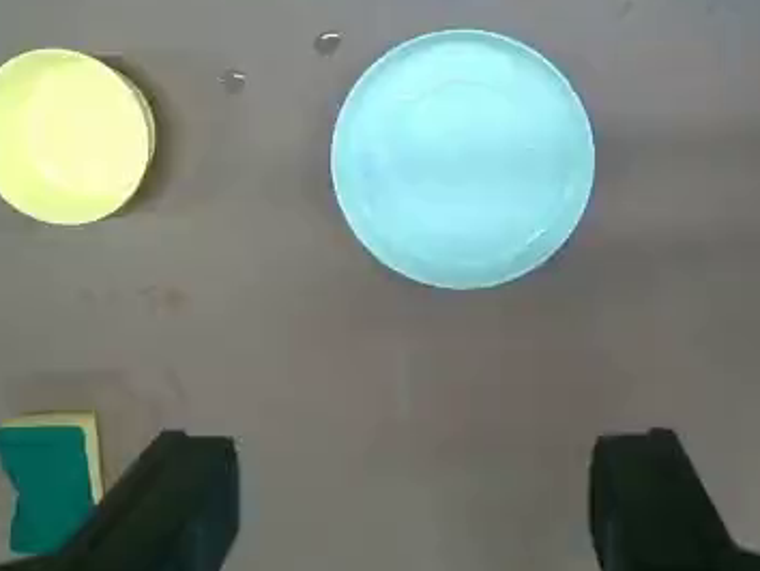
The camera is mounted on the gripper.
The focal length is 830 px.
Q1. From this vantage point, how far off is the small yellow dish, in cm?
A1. That's 59.0 centimetres.

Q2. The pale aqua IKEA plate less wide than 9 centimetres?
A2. no

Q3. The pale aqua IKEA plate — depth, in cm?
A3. I'd estimate 59.7 centimetres.

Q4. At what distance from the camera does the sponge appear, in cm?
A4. It's 61.8 centimetres away.

